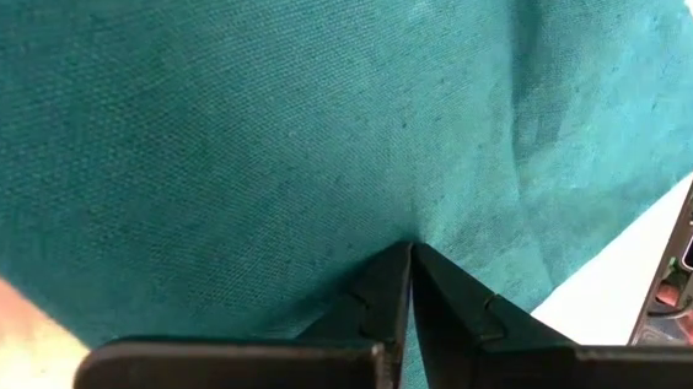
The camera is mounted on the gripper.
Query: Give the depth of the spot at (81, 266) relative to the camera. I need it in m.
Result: I'd estimate 0.074 m.
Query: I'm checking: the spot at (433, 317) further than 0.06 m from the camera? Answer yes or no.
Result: Yes.
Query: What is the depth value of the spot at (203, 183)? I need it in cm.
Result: Approximately 8.1 cm.
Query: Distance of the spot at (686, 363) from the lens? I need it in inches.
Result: Estimated at 1.3 in.
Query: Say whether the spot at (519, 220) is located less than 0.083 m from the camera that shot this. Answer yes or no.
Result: No.
